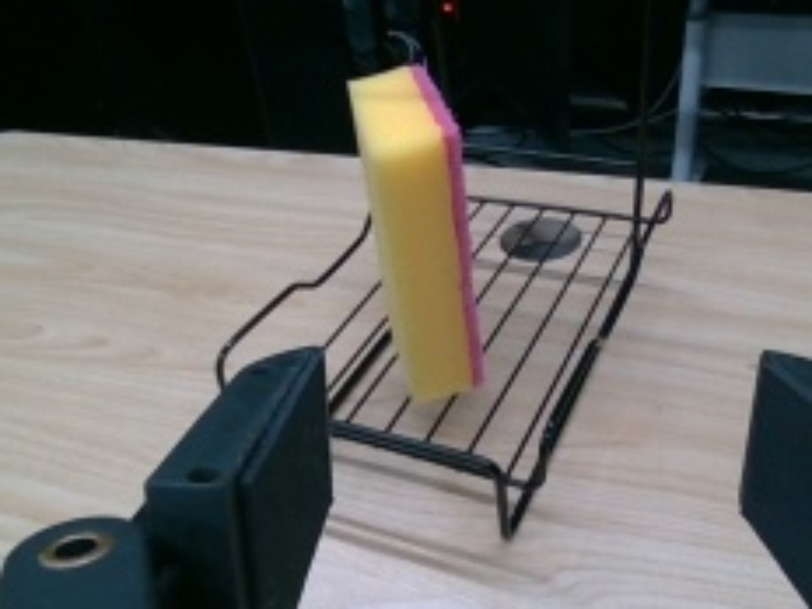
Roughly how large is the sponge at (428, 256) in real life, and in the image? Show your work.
Real size ≈ 12.3 cm
Edges: (397, 72), (452, 393)
Size in pixels = √((452 - 397)² + (393 - 72)²) = 326 px
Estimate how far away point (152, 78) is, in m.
1.605
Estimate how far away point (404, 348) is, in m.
0.294
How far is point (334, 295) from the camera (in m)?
0.437
